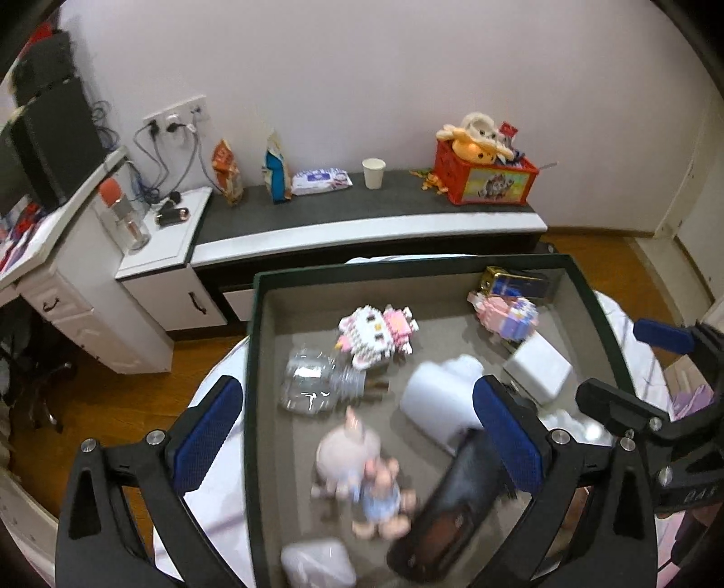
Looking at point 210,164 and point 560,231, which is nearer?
point 210,164

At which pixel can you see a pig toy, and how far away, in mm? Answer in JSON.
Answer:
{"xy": [358, 462], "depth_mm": 131}

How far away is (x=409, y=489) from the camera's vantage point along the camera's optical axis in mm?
155

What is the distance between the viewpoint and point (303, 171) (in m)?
0.932

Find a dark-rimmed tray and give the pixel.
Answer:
(602, 317)

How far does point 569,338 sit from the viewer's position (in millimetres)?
213

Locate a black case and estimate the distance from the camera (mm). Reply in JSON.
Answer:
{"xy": [453, 507], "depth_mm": 130}

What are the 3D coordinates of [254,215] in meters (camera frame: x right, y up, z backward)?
(-0.320, 0.263, -0.825)

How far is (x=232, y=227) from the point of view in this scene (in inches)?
31.31

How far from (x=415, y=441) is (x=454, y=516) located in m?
0.064

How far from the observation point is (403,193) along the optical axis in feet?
2.901

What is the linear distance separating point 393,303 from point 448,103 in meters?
0.932

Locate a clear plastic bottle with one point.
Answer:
(317, 380)

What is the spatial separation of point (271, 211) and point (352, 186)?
290mm

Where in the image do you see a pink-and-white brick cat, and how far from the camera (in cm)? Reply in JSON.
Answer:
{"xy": [378, 333], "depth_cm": 19.6}

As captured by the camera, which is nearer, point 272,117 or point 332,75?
point 332,75

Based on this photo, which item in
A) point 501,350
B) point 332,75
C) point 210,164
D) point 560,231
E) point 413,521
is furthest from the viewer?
point 560,231

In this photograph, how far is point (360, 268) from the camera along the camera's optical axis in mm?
201

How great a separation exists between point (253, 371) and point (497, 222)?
2.914ft

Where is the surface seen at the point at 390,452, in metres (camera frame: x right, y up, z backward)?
(0.024, -0.108, -0.171)

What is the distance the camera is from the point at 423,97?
2.476ft

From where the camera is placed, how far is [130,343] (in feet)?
2.336
